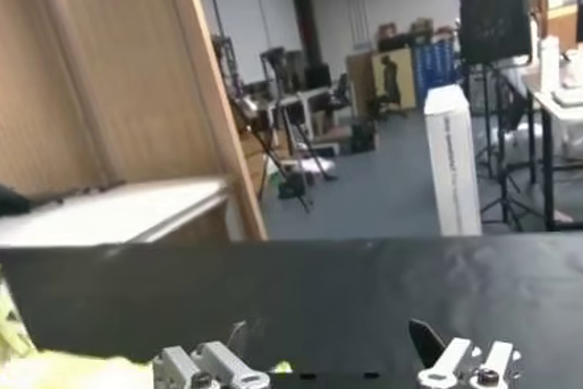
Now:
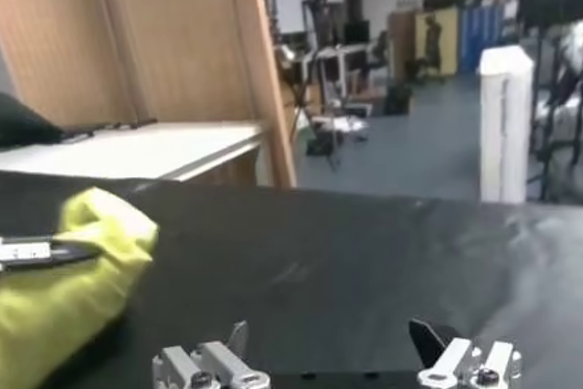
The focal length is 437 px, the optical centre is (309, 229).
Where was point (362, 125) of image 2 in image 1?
[331, 164]
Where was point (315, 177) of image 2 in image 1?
[287, 222]
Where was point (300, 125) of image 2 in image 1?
[270, 170]
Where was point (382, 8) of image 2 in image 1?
[341, 52]
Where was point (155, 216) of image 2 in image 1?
[127, 279]
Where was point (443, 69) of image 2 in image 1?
[403, 103]
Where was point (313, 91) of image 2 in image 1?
[281, 136]
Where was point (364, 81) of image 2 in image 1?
[329, 121]
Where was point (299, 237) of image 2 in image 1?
[261, 288]
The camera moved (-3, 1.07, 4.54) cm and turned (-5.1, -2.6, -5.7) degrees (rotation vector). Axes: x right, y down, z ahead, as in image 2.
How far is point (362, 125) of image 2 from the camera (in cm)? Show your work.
Match in image 1: (331, 164)
Lens distortion: small
With the camera's turn undone = (331, 164) rotated by (5.1, 2.6, 5.7) degrees = (360, 127)
Shift in x = 360 - 362 = -2 px, too small to triangulate
Depth ≈ 474.0 cm
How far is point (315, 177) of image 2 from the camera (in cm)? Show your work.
Match in image 1: (287, 222)
Lens distortion: small
With the camera's turn undone = (287, 222) rotated by (5.1, 2.6, 5.7) degrees = (310, 182)
Shift in x = 310 - 315 = -5 px, too small to triangulate
Depth ≈ 345.3 cm
